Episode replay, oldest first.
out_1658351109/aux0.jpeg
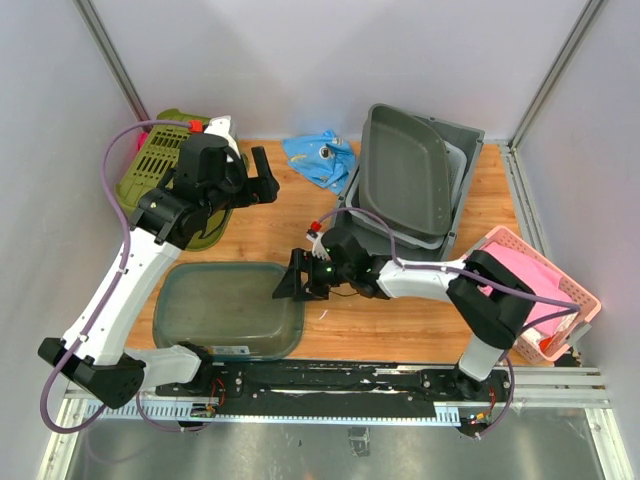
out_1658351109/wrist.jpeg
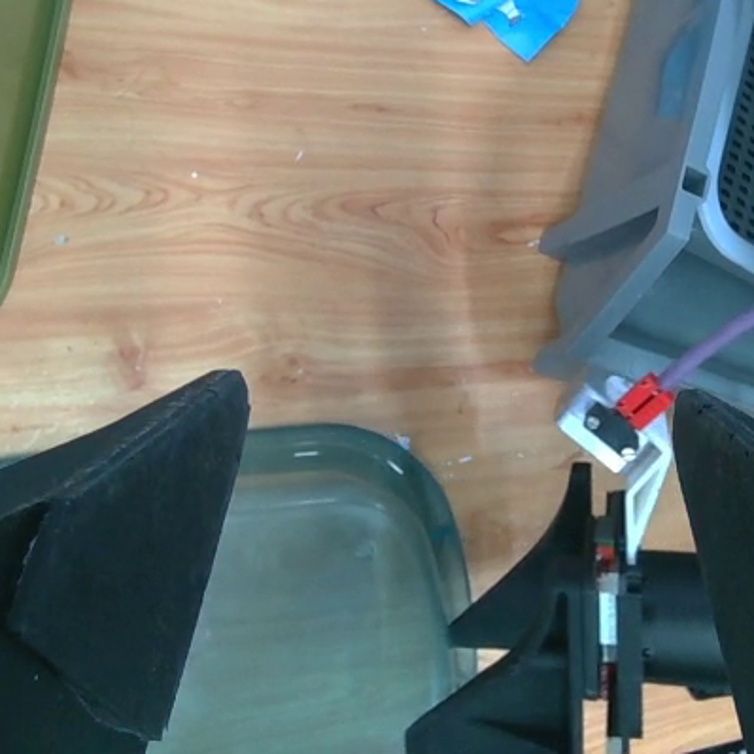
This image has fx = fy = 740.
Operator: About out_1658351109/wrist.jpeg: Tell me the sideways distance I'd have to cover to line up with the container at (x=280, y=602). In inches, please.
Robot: 4 inches left, roughly.
